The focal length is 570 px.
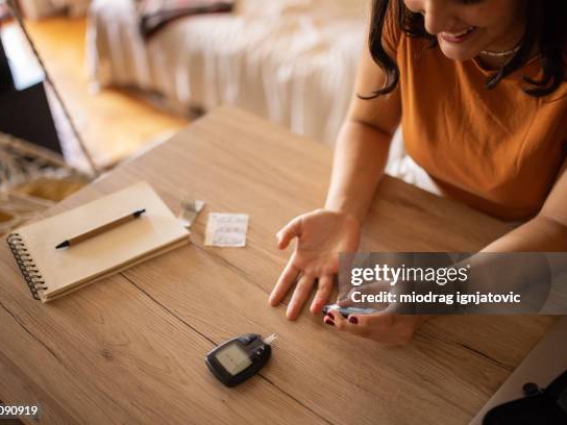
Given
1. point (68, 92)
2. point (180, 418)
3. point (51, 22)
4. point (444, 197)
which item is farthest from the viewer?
point (51, 22)

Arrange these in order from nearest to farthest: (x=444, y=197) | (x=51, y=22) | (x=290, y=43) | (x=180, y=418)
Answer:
1. (x=180, y=418)
2. (x=444, y=197)
3. (x=290, y=43)
4. (x=51, y=22)

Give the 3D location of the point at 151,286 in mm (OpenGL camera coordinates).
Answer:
(-210, -119, -915)

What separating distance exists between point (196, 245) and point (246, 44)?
57.1 inches

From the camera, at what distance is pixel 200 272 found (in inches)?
36.8

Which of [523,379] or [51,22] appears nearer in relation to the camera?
[523,379]

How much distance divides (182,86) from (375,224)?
1737mm

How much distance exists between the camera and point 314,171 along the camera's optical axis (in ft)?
3.66

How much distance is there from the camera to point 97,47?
2737 millimetres

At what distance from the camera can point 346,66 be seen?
202cm

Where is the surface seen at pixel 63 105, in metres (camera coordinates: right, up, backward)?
(-0.52, 0.25, -1.36)

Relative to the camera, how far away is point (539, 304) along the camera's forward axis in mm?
869

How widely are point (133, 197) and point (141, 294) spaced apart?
0.22m

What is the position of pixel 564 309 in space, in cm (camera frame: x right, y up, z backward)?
(42, -15, -86)

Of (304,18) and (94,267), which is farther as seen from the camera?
(304,18)

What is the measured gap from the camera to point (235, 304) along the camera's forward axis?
88 cm

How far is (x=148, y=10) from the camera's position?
8.16 ft

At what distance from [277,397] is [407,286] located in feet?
0.85

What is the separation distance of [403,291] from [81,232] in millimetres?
544

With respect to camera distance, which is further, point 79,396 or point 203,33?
point 203,33

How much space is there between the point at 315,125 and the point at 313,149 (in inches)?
39.9

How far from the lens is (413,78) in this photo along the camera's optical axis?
1.00 m

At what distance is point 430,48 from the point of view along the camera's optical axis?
3.20ft
